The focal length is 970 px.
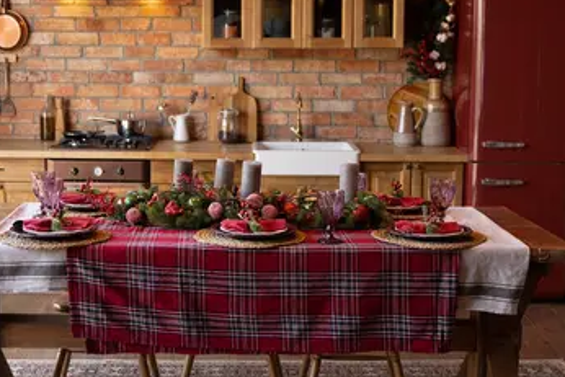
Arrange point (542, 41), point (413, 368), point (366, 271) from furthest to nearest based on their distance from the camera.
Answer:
point (542, 41)
point (413, 368)
point (366, 271)

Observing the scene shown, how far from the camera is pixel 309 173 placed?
531cm

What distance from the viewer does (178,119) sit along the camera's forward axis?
580 cm

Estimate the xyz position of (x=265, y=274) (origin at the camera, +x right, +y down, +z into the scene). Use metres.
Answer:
(-0.06, 0.28, 3.11)

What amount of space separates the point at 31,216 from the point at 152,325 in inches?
28.2

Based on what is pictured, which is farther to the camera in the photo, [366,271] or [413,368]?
[413,368]

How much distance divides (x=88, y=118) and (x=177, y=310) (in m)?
2.99

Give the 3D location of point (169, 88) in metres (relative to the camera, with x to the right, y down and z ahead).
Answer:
(-0.70, -0.61, 5.91)

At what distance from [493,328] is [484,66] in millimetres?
2275

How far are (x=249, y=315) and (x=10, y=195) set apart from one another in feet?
8.72

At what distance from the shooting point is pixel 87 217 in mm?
3448

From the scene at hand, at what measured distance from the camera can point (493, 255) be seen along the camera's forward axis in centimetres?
315

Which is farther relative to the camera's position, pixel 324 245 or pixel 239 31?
pixel 239 31

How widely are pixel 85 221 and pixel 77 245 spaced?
0.27 metres

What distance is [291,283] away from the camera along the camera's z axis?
10.3 ft

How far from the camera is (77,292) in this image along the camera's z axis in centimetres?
313

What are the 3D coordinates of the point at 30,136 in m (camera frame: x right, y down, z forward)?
(-1.56, -0.32, 5.93)

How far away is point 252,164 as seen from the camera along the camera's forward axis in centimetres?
354

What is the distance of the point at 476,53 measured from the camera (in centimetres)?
532

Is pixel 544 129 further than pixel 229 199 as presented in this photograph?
Yes

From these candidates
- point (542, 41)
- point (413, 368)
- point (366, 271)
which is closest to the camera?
point (366, 271)

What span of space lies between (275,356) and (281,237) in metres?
0.69

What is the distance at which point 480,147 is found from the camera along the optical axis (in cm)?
537
